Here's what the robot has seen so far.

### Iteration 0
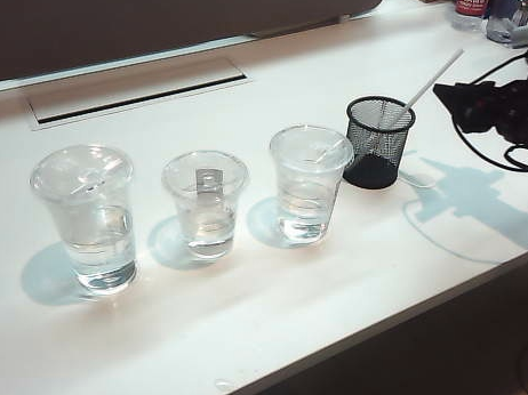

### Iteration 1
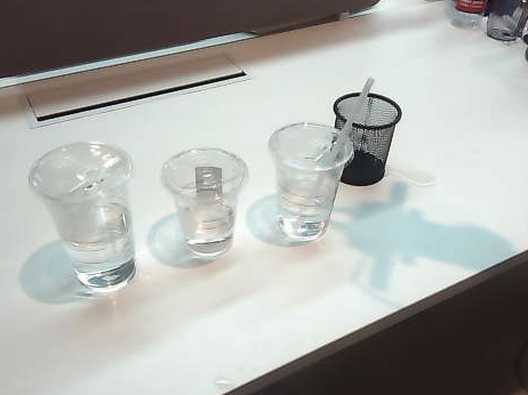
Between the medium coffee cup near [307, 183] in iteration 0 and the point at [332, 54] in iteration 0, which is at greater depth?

The point at [332, 54] in iteration 0

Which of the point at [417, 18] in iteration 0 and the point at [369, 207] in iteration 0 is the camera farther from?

The point at [417, 18] in iteration 0

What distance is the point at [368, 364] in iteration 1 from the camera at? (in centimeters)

126.4 cm

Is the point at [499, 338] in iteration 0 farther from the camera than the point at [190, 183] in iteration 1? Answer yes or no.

Yes

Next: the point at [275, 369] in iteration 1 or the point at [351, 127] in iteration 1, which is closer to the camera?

The point at [275, 369] in iteration 1

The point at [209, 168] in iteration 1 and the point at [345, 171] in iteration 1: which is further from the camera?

The point at [345, 171] in iteration 1

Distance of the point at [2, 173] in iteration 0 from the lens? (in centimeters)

74.2 cm

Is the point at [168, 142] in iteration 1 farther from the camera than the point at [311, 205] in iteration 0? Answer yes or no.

Yes

